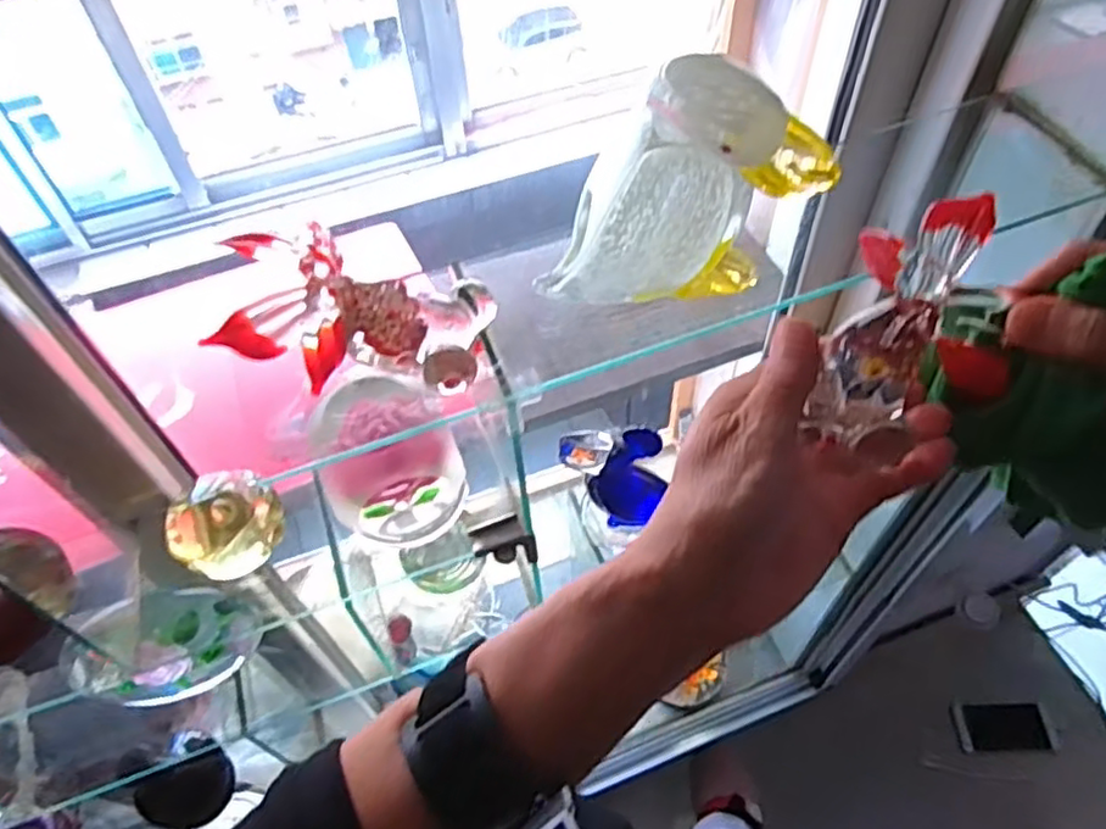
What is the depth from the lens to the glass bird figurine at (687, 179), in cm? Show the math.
Opposite edges: (751, 70), (586, 303)
True size across the view ≈ 12.1 cm
Size in pixels = sqrt((751 - 586)^2 + (303 - 70)^2) = 286 px
Focal length ≈ 780 px
Distance = focal length * true size / size in pixels = 780 * 12.1 / 286 = 33.0 cm
